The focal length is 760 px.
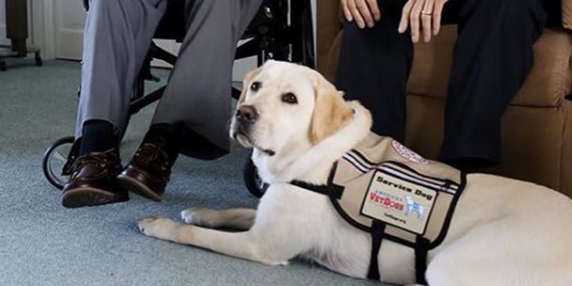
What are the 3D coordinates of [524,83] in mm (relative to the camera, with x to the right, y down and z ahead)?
(475, -119, 1508)

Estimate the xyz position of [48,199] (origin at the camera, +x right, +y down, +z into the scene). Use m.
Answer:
(-0.51, 0.12, 1.63)

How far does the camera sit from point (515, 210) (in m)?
1.15

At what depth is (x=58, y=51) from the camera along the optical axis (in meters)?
4.55

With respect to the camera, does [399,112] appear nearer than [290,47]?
Yes

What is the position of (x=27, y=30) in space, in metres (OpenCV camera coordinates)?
(-1.44, -0.63, 4.23)

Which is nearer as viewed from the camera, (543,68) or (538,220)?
(538,220)

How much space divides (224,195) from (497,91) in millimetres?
651

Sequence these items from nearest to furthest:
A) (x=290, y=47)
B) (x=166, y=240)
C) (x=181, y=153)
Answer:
(x=166, y=240) < (x=181, y=153) < (x=290, y=47)

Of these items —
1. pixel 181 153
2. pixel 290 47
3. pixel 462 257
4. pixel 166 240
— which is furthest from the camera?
pixel 290 47

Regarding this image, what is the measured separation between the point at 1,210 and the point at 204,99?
469 mm

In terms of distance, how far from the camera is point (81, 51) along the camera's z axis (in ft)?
14.7

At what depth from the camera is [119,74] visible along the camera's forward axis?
5.16 ft

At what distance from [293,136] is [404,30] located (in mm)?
401

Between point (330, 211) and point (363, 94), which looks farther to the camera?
point (363, 94)

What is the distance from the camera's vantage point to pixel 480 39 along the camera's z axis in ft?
4.82

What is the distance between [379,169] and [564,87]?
0.50 metres

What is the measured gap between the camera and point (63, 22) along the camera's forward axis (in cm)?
450

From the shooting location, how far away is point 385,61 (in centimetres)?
157

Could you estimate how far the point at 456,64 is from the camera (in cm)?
150

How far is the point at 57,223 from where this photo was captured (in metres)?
1.47

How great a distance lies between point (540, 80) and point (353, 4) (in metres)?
0.40

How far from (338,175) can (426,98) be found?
479mm
